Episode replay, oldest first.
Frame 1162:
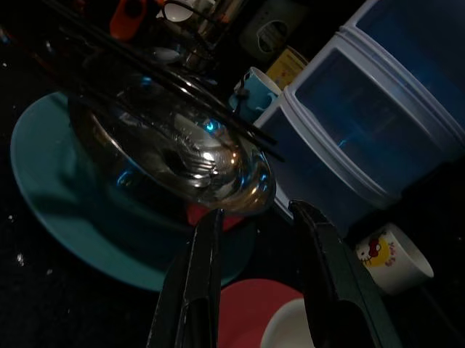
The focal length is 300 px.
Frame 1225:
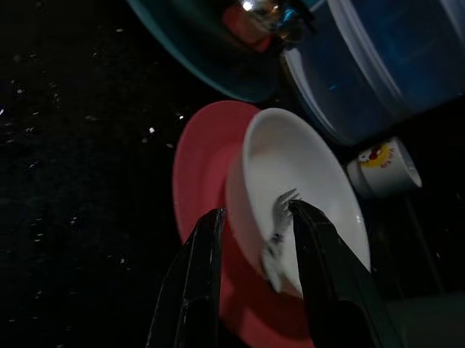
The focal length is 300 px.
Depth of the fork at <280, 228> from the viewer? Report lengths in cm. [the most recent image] around 22.1cm
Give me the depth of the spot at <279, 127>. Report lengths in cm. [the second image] around 23.1cm
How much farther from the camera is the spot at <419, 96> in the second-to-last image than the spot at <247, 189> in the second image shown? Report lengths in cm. 15.8cm
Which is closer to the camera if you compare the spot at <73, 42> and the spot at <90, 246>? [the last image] the spot at <90, 246>
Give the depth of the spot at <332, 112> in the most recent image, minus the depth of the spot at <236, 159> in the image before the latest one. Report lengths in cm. 17.3cm
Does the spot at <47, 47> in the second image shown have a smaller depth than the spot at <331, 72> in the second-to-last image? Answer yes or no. yes
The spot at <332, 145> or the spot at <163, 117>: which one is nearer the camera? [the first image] the spot at <163, 117>
